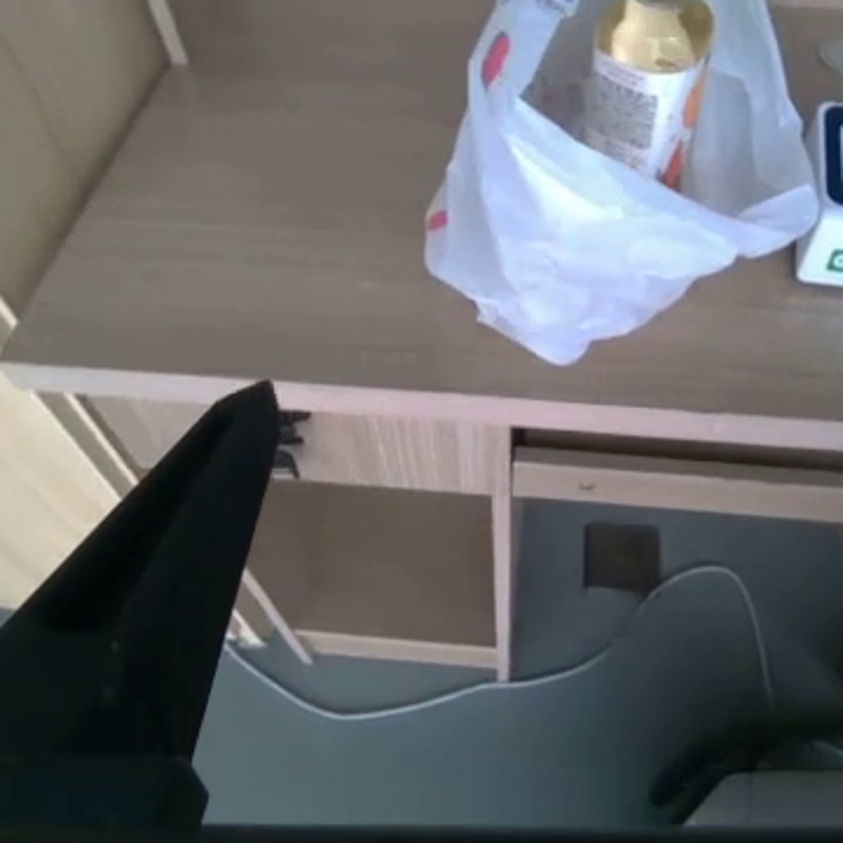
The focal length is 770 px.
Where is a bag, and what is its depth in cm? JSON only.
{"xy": [574, 247], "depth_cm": 35.1}
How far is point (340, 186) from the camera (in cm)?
54.0
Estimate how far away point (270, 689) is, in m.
1.018
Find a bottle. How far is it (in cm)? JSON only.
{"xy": [647, 83], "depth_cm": 42.3}
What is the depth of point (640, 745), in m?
0.969
